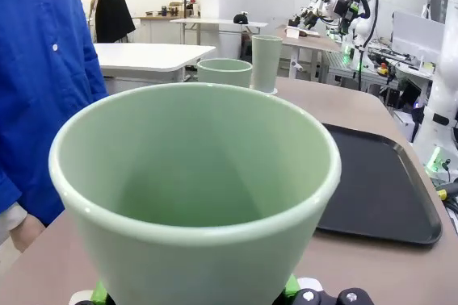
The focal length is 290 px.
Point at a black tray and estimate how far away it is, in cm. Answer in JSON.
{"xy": [381, 201], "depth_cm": 40.2}
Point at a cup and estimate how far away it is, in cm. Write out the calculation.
Position in the image: (216, 74)
Edge pixels: (197, 68), (250, 74)
Span in the image = √((250 - 197)² + (74 - 68)²) = 53 px
True span ≈ 8.0 cm
Depth = focal length · true span / span in the image = 290 · 8.0 / 53 = 43.8 cm
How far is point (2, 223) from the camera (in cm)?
48.0
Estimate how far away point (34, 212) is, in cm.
54.1
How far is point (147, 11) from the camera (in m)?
4.543
